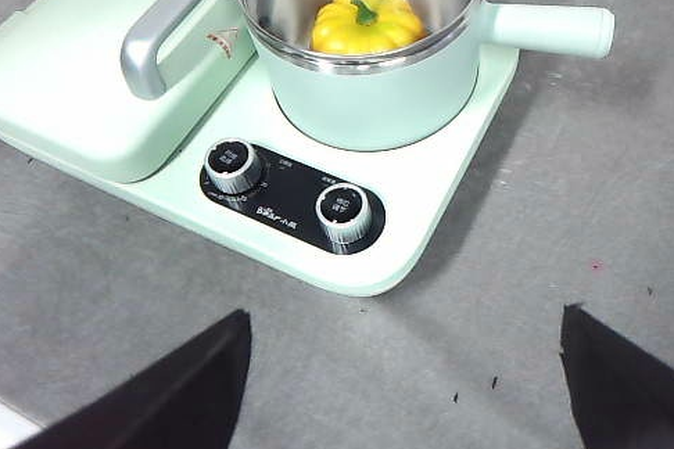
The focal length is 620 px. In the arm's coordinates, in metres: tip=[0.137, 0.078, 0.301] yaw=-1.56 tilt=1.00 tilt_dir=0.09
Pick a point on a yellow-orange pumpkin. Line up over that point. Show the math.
Yellow-orange pumpkin: at (365, 21)
Where the gripper would land: below the picture
Gap right in the picture ≈ -0.047 m
Gap up in the picture ≈ 0.284 m
Picture right, in the arm's axes = (cos(yaw), sin(yaw)) = (cos(-1.56), sin(-1.56)) = (0.011, -1.000)
Picture up, in the arm's axes = (-sin(yaw), cos(yaw)) = (1.000, 0.011)
Move = gap right * picture right + gap up * picture up = -0.047 * (0.011, -1.000) + 0.284 * (1.000, 0.011) = (0.283, 0.050) m
Goal = tip + move = (0.137, 0.078) + (0.283, 0.050) = (0.420, 0.128) m
Distance to move = sqrt(0.283^2 + 0.050^2) = 0.287 m
Lined up to begin with (within 0.02 m)? 0.287 >= 0.02, so no
